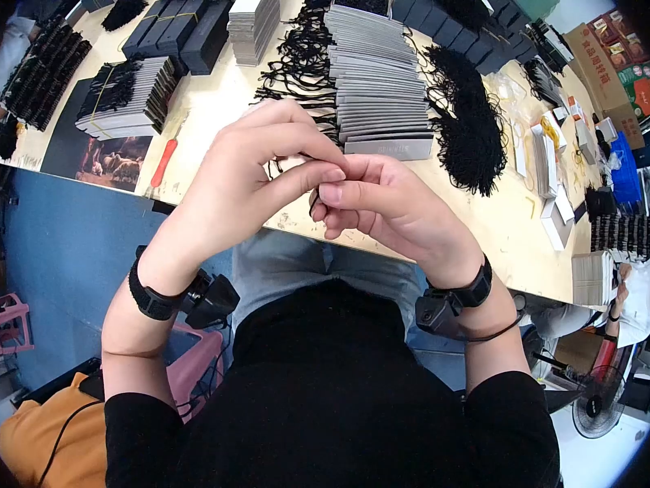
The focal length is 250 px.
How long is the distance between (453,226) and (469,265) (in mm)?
51

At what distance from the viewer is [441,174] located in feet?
1.047

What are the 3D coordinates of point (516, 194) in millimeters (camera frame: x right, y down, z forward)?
(350, -88, 350)

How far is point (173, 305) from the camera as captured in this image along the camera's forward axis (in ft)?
0.580

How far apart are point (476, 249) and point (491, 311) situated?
0.337 feet

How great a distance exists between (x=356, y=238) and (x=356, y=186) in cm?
13.9

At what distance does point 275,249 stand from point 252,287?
78 millimetres

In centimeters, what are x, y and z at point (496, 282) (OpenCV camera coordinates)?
(20.1, 4.5, 24.1)

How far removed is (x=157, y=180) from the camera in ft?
0.845

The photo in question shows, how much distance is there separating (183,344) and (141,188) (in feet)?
2.853

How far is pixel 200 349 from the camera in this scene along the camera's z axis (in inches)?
29.73

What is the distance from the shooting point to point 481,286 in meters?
0.210

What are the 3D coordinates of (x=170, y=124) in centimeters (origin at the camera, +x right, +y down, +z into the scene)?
(-20.6, -16.1, 26.1)

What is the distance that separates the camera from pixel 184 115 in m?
0.263

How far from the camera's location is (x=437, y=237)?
0.175 m

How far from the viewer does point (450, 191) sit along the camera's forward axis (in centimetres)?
32.2

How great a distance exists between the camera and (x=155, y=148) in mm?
257
